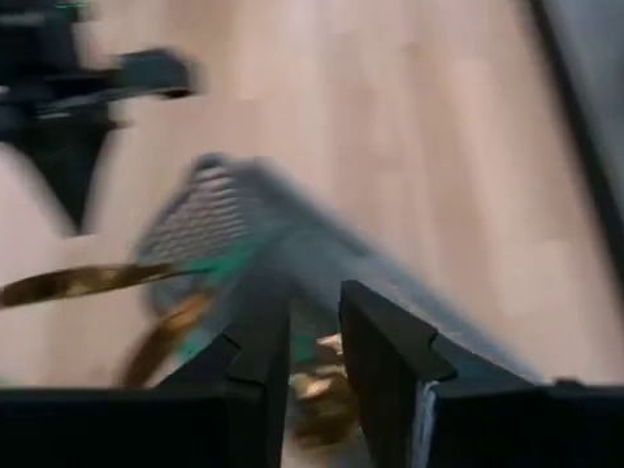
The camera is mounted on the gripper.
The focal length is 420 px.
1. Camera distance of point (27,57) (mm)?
199mm
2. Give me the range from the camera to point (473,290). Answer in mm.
401mm
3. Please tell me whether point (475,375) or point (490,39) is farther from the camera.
point (490,39)
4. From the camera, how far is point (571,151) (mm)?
447mm
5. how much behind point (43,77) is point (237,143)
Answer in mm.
232mm
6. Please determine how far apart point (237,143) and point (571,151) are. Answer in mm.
343mm
